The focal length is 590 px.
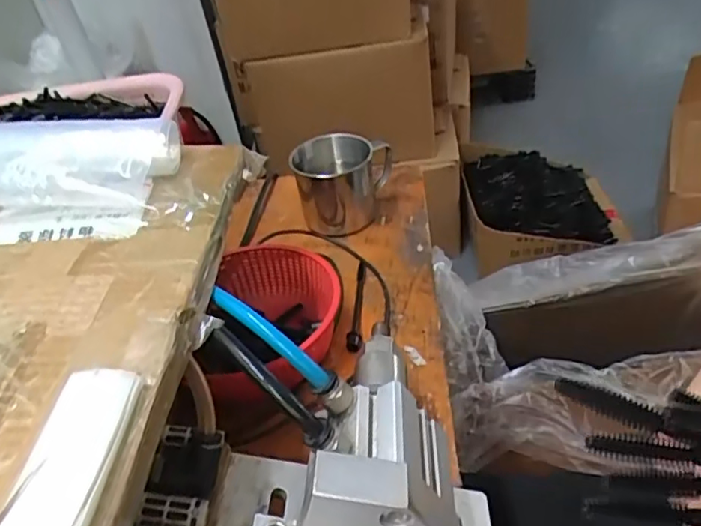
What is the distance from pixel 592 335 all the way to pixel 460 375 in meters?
0.338

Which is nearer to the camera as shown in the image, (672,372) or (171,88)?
(171,88)

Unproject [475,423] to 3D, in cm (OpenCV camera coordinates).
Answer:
(14.9, 19.1, 69.7)

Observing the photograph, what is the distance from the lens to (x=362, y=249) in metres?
0.511

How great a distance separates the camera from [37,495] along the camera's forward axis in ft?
0.588

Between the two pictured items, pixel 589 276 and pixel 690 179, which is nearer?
pixel 589 276

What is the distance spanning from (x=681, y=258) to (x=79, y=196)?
90.8 centimetres

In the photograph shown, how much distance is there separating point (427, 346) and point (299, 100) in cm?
110.9

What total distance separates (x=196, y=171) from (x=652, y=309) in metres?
0.814

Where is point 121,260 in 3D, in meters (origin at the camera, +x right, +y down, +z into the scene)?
(-0.113, -0.001, 0.290)

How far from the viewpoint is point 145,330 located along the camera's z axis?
24.5cm

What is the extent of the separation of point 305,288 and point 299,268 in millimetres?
17

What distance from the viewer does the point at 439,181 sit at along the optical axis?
150.6 centimetres

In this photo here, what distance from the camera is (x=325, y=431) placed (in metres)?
0.242

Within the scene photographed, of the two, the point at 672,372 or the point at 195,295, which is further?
the point at 672,372

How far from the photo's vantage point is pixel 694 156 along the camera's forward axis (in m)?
1.172

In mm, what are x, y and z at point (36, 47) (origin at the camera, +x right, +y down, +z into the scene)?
(-726, -497, 1353)

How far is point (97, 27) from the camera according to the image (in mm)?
1550

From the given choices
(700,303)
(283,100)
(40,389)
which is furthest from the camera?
(283,100)

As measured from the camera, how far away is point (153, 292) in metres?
0.266

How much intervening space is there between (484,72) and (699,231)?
149.3 centimetres

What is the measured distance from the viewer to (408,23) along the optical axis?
4.388 ft

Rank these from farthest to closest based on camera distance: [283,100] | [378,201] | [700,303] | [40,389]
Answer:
[283,100], [700,303], [378,201], [40,389]
